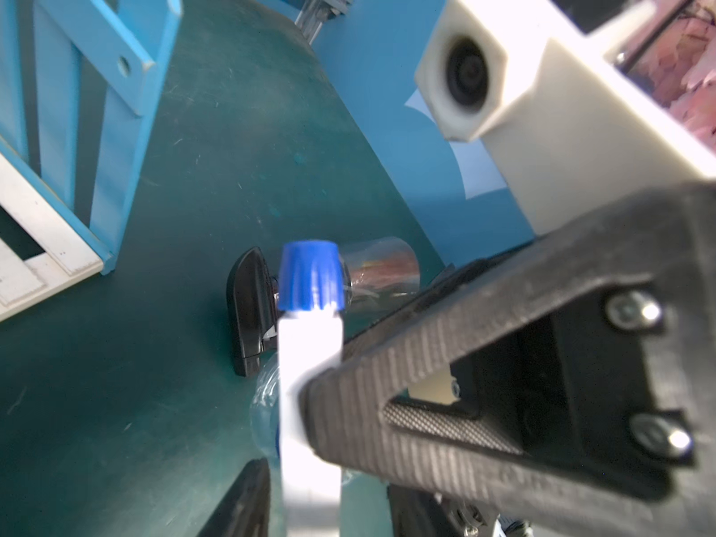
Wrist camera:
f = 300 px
[request] Compute the depth of the dark bottle located at x=247, y=312 in camera coordinates. Round it.
[reply] around 22 cm
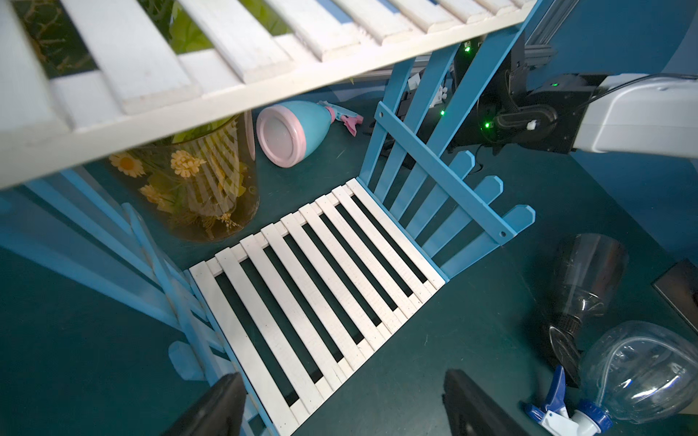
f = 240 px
[request] Compute the depth of the amber vase located at x=196, y=189 in camera coordinates. Round it.
[reply] around 24 cm
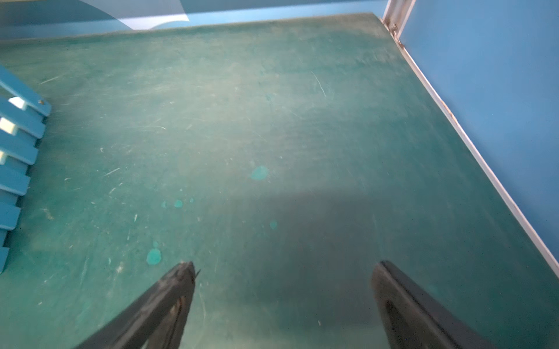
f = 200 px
[request] Compute the depth of the bare mat located at x=272, y=121 in camera coordinates. Round it.
[reply] around 25 cm
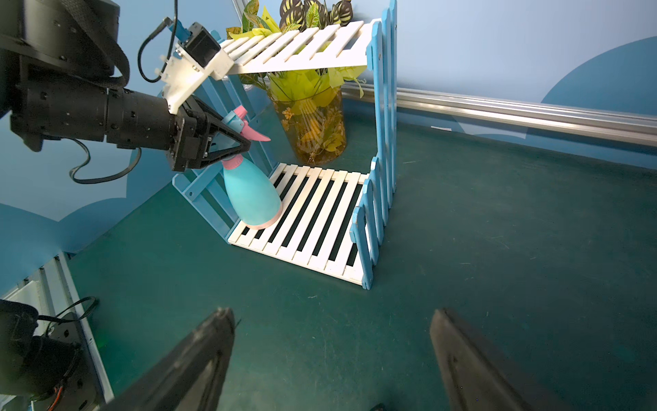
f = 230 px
[request] Compute the depth of the light blue bottle located at x=250, y=194 in camera coordinates. Round it.
[reply] around 41 cm
